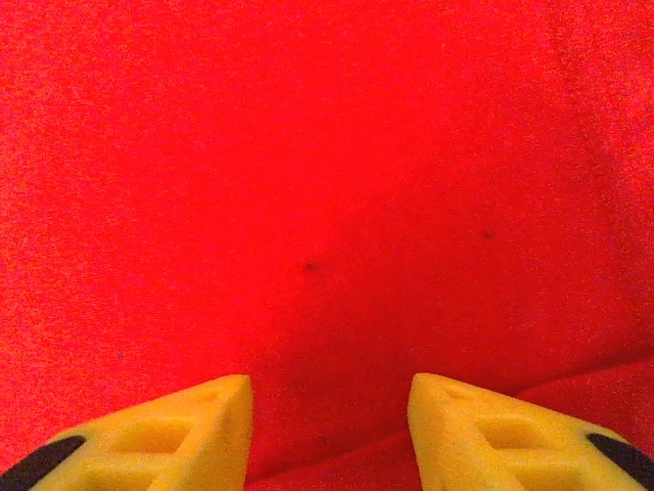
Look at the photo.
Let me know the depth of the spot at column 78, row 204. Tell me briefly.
The range from the camera to the spot at column 78, row 204 is 11.6 cm.
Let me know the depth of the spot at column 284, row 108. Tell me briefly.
The range from the camera to the spot at column 284, row 108 is 9.9 cm.
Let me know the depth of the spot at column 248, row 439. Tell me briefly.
The range from the camera to the spot at column 248, row 439 is 8.9 cm.
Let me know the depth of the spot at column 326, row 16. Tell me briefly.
The range from the camera to the spot at column 326, row 16 is 9.3 cm.
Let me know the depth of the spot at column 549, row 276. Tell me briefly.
The range from the camera to the spot at column 549, row 276 is 9.6 cm.
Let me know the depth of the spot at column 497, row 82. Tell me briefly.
The range from the camera to the spot at column 497, row 82 is 9.2 cm.
